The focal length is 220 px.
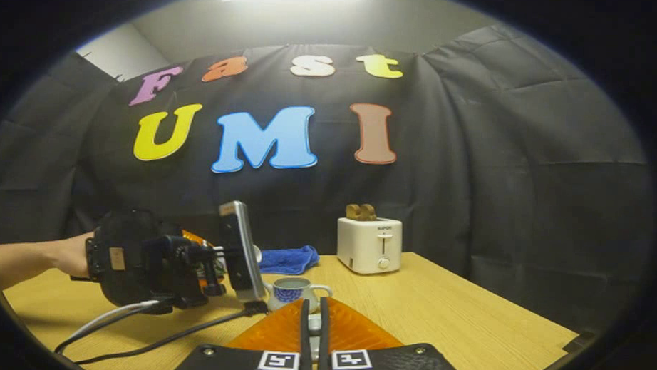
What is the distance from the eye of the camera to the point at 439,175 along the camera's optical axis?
735mm

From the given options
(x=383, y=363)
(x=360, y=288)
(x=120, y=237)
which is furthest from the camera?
(x=120, y=237)

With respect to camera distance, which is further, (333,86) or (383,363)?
(333,86)

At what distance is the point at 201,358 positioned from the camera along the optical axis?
40mm

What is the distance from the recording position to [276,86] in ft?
2.471

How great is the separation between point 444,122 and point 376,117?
0.311 m

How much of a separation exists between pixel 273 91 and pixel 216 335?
861mm

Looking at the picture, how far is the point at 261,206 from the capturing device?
0.687 metres

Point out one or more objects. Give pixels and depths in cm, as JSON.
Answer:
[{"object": "teapot lid", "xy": [314, 323], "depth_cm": 9.3}, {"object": "blue cloth", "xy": [288, 259], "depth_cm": 58.1}, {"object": "white toaster", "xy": [370, 244], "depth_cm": 49.5}]

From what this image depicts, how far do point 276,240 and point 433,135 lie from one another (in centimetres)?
75.5

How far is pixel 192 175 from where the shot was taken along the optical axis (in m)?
0.685

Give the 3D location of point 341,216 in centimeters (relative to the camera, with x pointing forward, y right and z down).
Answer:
(70.8, 4.4, 11.6)

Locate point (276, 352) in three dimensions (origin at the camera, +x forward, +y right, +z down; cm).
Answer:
(5.5, -1.7, 7.0)

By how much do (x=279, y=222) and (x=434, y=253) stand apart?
0.577 m

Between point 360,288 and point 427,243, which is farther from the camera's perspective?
point 427,243

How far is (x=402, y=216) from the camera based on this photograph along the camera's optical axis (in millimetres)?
722

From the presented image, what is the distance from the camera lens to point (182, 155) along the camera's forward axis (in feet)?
2.274

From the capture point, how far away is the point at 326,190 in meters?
0.711
